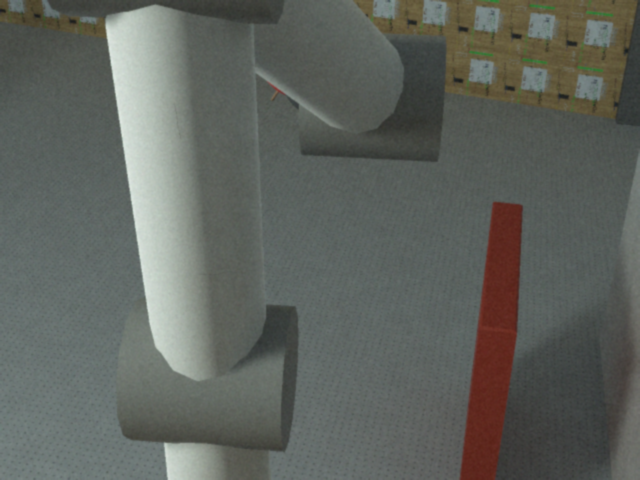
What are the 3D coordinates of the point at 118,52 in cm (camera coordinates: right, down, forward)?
(-8.2, -7.6, 36.1)

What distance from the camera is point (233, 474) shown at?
1.629 feet

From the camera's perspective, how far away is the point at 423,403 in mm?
1982

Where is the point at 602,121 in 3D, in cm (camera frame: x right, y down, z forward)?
(108.7, -45.6, 341.7)

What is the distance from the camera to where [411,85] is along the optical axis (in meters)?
0.526

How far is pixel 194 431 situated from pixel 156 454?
143.3 cm

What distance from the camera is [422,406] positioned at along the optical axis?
1973 millimetres

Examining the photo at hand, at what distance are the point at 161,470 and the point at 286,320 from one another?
1420mm

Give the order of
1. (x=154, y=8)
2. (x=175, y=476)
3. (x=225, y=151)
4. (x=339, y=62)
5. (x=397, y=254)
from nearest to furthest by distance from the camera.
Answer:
(x=154, y=8) → (x=225, y=151) → (x=339, y=62) → (x=175, y=476) → (x=397, y=254)

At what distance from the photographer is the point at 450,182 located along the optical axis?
294.4 centimetres

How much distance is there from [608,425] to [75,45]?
312.9cm

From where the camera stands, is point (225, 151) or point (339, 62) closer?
point (225, 151)

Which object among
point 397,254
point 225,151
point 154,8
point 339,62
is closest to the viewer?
point 154,8

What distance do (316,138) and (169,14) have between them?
21.3 centimetres

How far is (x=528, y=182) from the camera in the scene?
2951mm

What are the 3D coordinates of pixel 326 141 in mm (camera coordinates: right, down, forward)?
(4, -61, 546)

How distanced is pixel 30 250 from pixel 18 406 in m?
0.687

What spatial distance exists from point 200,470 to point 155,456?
1.399m

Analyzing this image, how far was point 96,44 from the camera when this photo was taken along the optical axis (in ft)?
13.637

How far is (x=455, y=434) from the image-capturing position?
189.6 centimetres

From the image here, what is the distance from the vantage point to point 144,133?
1.233 ft

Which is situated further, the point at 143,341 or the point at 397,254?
the point at 397,254
